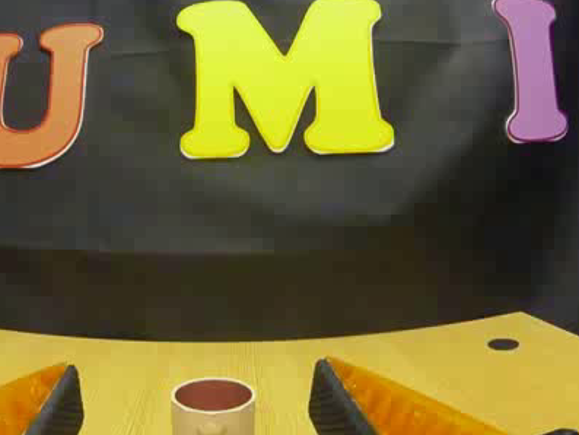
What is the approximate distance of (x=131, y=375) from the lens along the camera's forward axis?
554mm

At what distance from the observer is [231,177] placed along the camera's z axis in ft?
2.225

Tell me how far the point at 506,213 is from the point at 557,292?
0.723 feet

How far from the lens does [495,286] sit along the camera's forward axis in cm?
76.8

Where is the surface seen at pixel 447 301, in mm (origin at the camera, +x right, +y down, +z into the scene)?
(271, 162, 753)

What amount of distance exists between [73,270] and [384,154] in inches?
20.59

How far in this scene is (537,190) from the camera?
29.81 inches

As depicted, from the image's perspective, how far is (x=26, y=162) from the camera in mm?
645

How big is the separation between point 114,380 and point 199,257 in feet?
0.785

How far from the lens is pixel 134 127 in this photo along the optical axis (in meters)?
0.666

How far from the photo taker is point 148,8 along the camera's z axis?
2.166 feet

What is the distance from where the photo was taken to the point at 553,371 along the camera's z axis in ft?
1.684

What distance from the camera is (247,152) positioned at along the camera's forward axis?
0.682 metres

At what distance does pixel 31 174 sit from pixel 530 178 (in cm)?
84.1

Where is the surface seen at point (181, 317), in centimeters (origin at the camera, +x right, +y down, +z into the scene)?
(-16.0, 17.7, 68.9)

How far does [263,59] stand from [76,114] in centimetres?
31.0

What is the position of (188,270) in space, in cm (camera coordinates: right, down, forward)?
(-14.7, 9.2, 67.9)

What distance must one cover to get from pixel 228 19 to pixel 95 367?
0.620 meters
